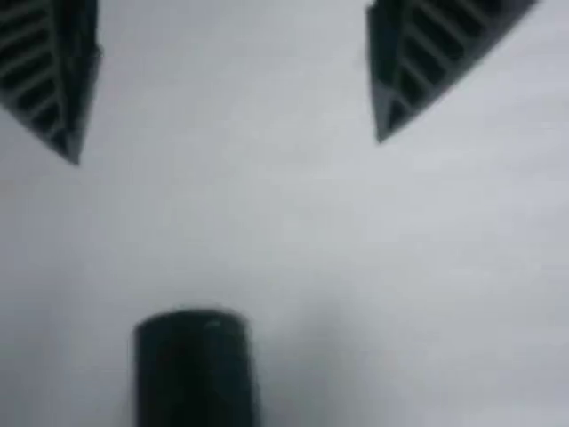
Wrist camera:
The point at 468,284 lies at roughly 16 centimetres from the camera.
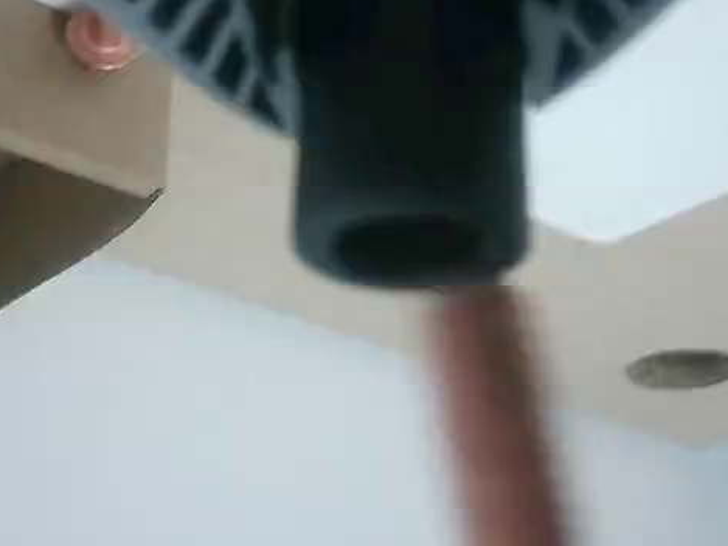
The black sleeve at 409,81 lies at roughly 9 centimetres from the camera.
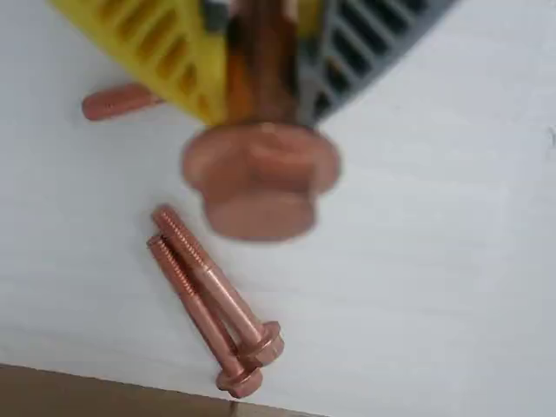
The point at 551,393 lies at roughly 23 centimetres from the camera.
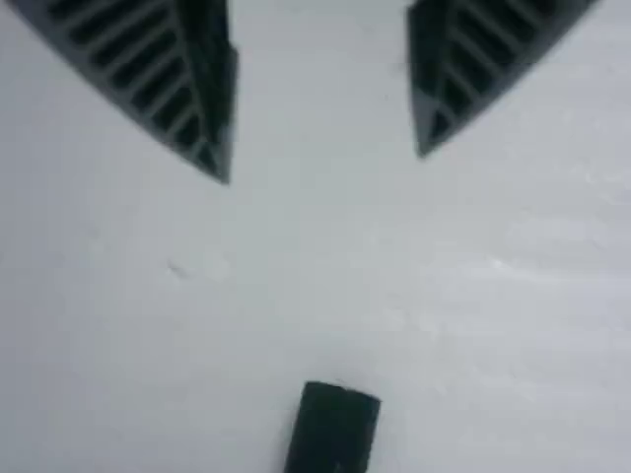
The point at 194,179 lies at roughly 23 centimetres from the camera.
